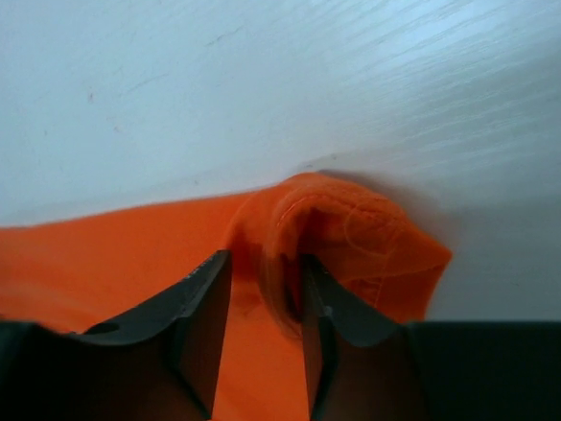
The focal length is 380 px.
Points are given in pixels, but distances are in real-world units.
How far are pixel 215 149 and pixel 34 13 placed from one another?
125 mm

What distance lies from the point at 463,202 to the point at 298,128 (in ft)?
0.204

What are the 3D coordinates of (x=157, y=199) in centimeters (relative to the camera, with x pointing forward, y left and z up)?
(20.4, 6.7, 0.6)

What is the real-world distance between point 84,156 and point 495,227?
0.716ft

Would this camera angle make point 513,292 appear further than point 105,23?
No

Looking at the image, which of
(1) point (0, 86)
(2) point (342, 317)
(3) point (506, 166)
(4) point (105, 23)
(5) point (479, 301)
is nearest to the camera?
(2) point (342, 317)

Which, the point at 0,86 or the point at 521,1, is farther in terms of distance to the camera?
the point at 0,86

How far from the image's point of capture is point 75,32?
0.603ft

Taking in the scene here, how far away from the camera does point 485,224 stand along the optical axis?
0.120 m

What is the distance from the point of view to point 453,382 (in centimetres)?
3.3

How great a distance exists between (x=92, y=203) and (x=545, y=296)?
245mm

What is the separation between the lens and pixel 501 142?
0.108 metres

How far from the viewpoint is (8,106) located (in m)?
0.249

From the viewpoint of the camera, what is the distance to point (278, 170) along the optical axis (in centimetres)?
15.3

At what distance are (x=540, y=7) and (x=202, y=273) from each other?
0.113m

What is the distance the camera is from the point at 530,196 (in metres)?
0.109

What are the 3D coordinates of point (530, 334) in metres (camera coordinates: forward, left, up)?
(0.034, -0.023, -0.011)

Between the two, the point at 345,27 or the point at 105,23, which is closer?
the point at 345,27

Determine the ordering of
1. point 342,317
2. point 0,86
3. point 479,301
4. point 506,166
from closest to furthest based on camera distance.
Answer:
1. point 342,317
2. point 506,166
3. point 479,301
4. point 0,86

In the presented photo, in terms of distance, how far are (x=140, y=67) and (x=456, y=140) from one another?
0.450 feet

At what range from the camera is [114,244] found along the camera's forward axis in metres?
0.234

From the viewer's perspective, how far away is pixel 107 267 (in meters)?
0.245

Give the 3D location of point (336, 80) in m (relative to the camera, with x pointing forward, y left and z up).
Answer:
(0.125, -0.018, 0.043)
